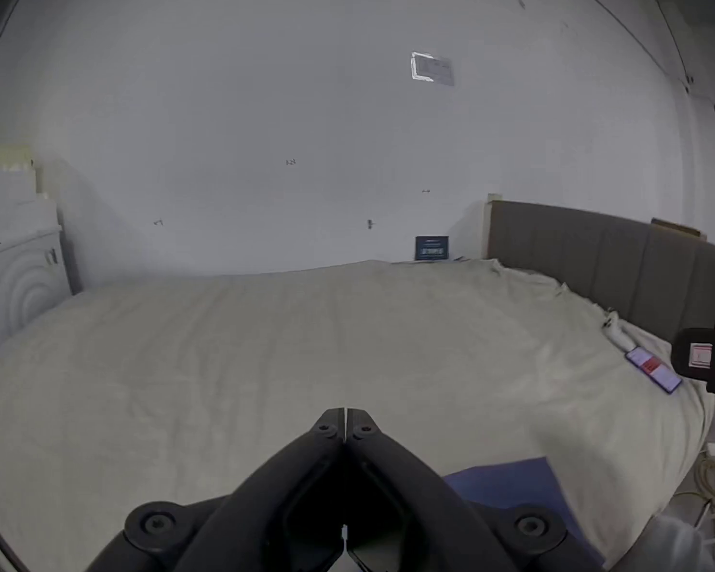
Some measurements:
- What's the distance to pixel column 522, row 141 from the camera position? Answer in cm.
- 120.2 cm
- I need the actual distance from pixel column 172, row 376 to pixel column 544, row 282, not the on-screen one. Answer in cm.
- 107.4 cm
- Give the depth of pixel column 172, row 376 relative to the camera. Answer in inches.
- 16.0 in
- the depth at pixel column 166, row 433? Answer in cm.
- 28.9 cm
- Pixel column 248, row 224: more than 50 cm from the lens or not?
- Yes
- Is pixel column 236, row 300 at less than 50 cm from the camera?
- No
